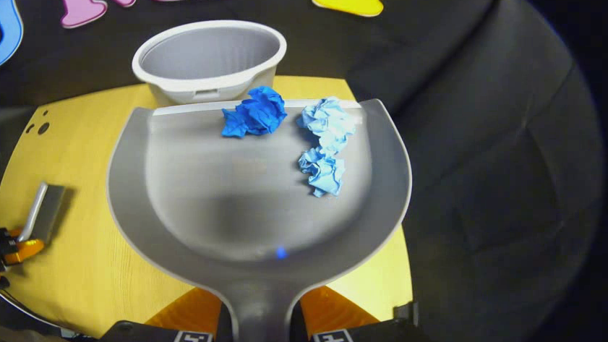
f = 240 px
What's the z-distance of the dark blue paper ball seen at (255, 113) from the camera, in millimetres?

161 mm.

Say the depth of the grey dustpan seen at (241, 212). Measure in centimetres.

15.6 cm.

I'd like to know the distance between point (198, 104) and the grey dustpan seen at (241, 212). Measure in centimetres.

10.6 cm.

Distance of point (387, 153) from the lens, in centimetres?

16.6 cm.

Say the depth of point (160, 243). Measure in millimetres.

112 mm.

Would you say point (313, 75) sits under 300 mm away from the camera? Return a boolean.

False

